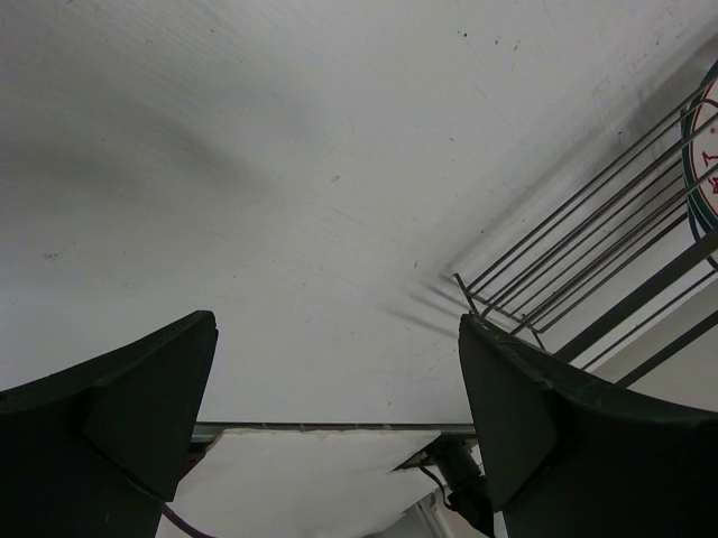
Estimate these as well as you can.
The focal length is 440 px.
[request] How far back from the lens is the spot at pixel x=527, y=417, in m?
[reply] Roughly 0.090 metres from the viewpoint.
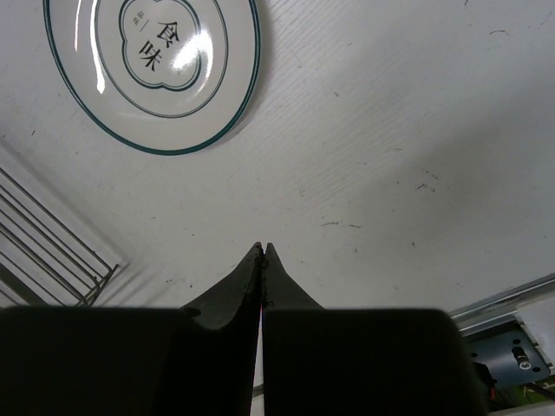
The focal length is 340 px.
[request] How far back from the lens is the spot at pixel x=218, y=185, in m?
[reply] Roughly 0.322 metres from the viewpoint.
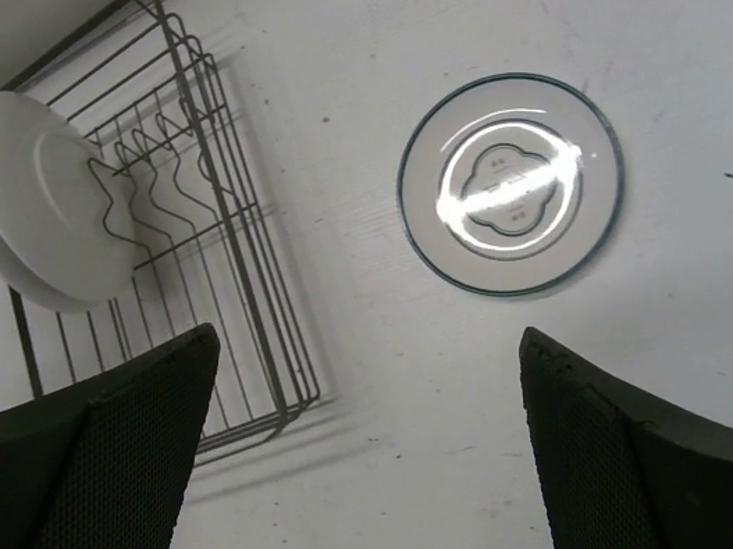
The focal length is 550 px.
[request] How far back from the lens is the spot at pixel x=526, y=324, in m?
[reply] Roughly 0.437 metres from the viewpoint.
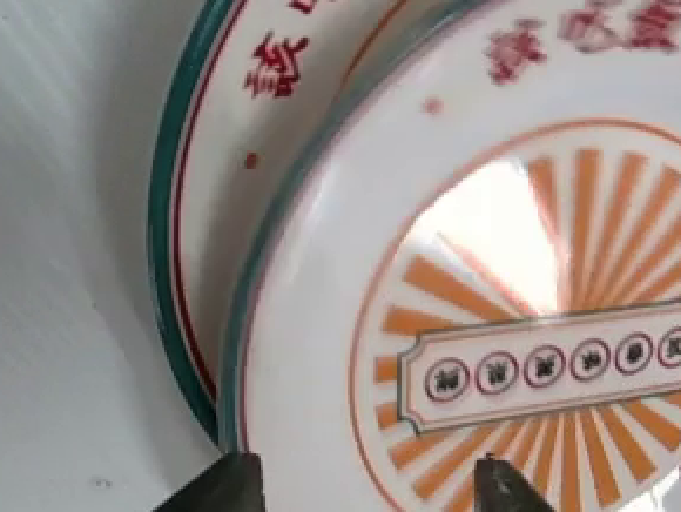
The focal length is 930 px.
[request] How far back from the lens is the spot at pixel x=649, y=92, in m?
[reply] Roughly 0.214 metres from the viewpoint.
